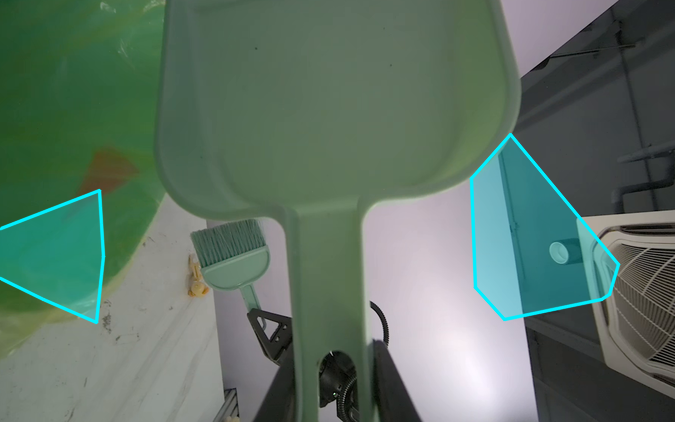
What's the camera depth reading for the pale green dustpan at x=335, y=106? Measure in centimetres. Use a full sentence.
The z-distance from the camera to the pale green dustpan at x=335, y=106 is 12.6 cm.
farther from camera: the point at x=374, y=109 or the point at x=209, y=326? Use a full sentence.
Seen from the camera, of the point at x=374, y=109 and the point at x=209, y=326 the further one is the point at x=209, y=326.
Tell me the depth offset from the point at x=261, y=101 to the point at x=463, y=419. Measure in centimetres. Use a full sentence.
Behind the point at x=261, y=101, at a greater camera distance, sits the point at x=463, y=419, by 67.5 cm.
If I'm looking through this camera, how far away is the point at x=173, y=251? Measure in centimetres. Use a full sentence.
The camera is separated from the point at x=173, y=251 by 58.1 cm.
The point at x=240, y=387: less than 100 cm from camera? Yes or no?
yes
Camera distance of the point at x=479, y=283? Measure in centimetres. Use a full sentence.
The picture puts the point at x=479, y=283 at a depth of 82.3 cm.
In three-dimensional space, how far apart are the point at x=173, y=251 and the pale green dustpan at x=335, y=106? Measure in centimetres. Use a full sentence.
The pale green dustpan at x=335, y=106 lies at a distance from the point at x=173, y=251 of about 60.3 cm.
